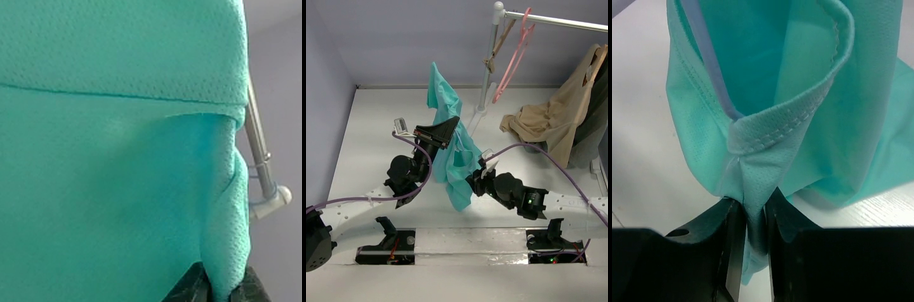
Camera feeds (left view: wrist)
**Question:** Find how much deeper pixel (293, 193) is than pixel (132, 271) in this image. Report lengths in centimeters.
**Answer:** 61.2

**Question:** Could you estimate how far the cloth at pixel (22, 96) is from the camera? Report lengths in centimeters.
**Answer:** 16.1

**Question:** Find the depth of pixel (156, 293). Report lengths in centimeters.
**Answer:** 14.5

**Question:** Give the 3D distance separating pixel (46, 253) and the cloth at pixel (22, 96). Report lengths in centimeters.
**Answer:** 4.7

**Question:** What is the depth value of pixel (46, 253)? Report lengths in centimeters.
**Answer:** 15.6

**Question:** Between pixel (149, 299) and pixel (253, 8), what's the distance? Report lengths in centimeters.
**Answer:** 81.4

